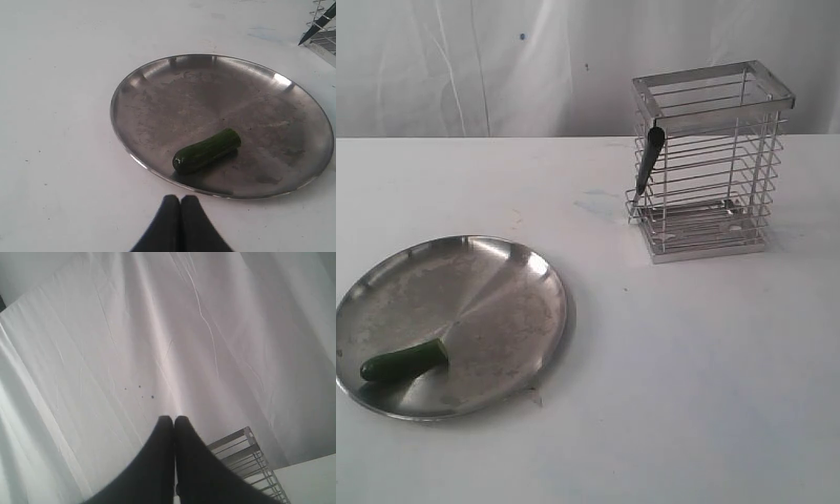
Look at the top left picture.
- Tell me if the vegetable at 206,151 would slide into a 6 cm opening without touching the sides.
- yes
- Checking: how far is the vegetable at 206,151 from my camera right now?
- roughly 31.3 cm
